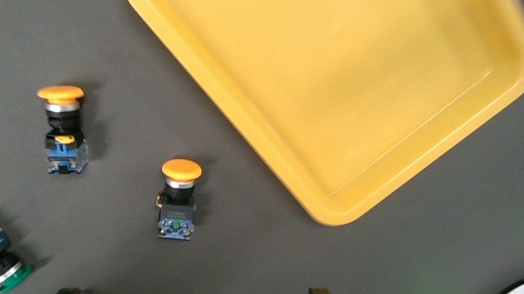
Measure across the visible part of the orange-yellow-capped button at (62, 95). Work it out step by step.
Physical size: about 4.0 cm
Opposite edges: (37, 95), (83, 95)
Size in the image = 83 - 37 = 46 px
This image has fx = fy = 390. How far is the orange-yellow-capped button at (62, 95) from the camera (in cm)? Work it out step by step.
Depth = focal length * physical size / size in the image = 390 * 4.0 / 46 = 33.9 cm
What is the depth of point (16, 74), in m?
0.363
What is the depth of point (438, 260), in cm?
47.2
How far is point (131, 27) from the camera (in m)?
0.356
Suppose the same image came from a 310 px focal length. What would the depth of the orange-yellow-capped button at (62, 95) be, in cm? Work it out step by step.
Depth = focal length * physical size / size in the image = 310 * 4.0 / 46 = 27.0 cm
